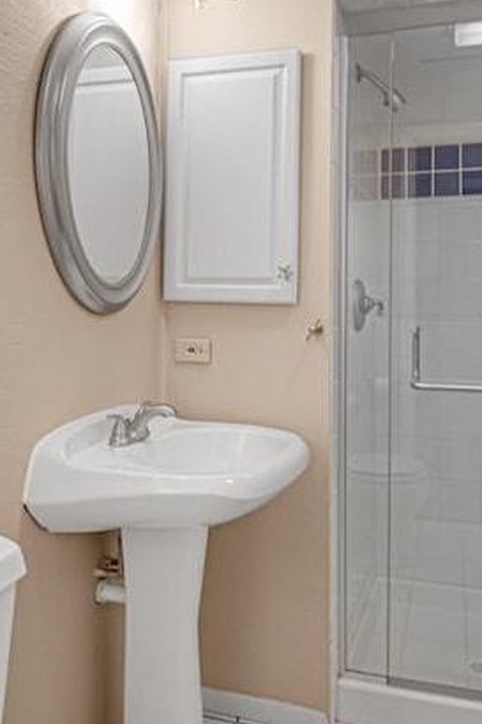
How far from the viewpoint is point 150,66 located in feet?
6.74

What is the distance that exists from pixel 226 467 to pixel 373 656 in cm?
72

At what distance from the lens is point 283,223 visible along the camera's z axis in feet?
6.71

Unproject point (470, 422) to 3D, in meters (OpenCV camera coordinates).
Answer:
(0.66, 0.16, 2.26)

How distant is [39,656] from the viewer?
171cm

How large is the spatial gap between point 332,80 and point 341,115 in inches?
4.0

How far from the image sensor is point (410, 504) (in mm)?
2317

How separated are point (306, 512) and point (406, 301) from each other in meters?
0.66

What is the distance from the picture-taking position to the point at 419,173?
7.12ft

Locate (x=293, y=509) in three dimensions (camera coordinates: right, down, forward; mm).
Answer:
(143, 381, 2160)

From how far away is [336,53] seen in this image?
6.62 feet

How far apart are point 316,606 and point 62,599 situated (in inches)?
28.2

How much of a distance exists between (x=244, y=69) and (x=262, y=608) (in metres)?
1.47

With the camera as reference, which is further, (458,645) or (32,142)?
(458,645)

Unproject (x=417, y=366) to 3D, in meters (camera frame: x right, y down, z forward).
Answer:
(0.51, 0.00, 2.26)

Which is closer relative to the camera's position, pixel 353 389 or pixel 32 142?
pixel 32 142

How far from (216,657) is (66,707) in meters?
0.56

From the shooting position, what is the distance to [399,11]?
2.05m

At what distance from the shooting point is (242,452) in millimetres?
2024

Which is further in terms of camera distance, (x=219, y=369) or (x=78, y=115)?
(x=219, y=369)

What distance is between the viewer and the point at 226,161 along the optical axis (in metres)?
2.09
